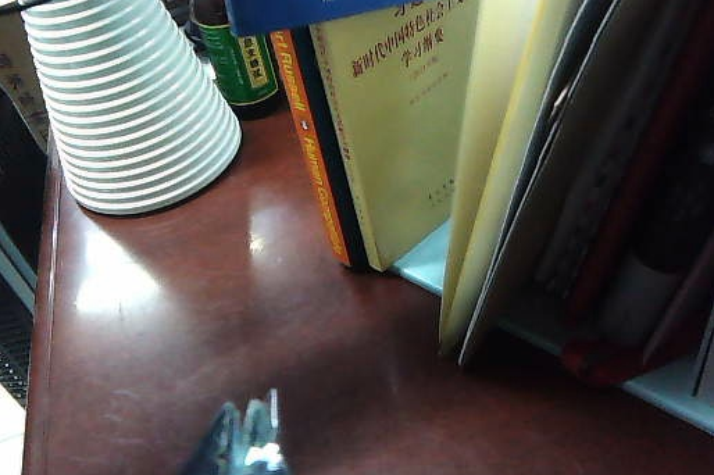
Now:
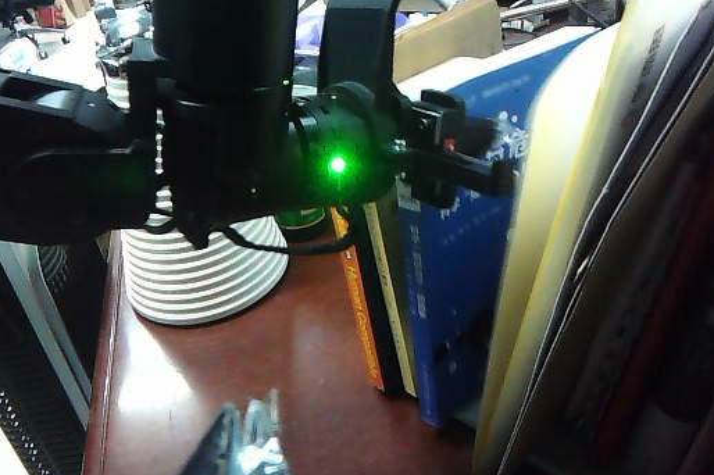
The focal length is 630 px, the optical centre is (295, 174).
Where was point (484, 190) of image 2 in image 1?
moved
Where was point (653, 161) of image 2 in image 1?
out of view
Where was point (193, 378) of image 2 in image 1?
[144, 268]
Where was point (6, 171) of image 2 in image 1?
moved
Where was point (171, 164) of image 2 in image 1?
moved
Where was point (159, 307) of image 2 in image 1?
[102, 197]
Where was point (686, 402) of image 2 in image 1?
[672, 252]
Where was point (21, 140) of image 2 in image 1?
moved
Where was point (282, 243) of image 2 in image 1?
[233, 120]
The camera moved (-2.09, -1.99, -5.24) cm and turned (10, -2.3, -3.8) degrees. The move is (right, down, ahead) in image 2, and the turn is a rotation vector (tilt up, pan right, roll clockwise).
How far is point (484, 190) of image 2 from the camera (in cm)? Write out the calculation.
Match in image 1: it moved, so can't triangulate
Depth by eye ≈ 29.0 cm
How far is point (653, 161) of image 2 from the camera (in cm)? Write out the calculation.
Match in image 1: out of view, so can't triangulate
Depth by eye ≈ 22.5 cm
